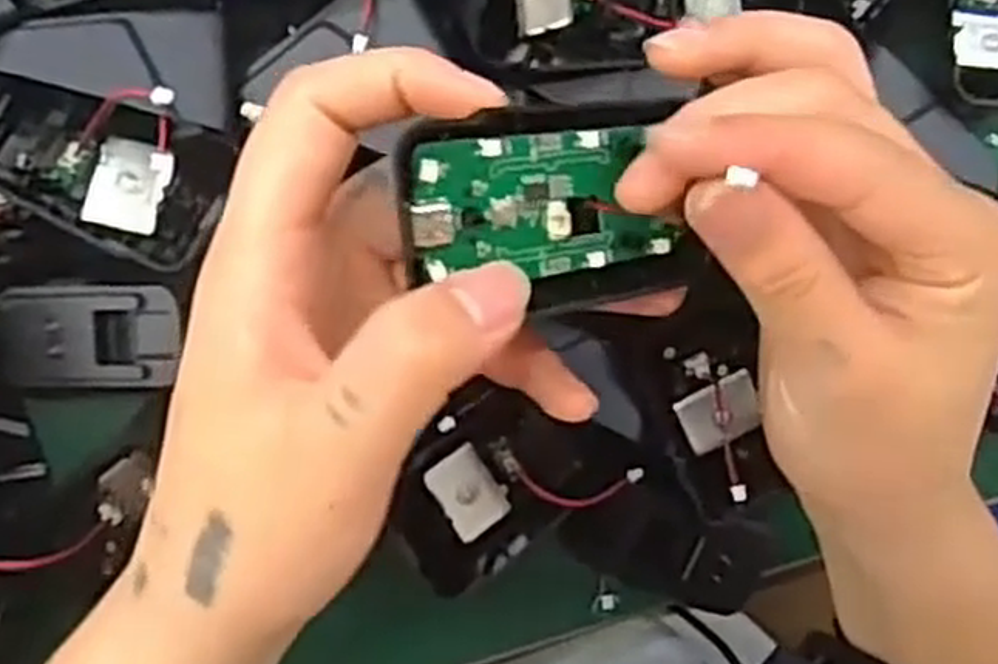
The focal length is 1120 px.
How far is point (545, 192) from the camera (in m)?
0.233
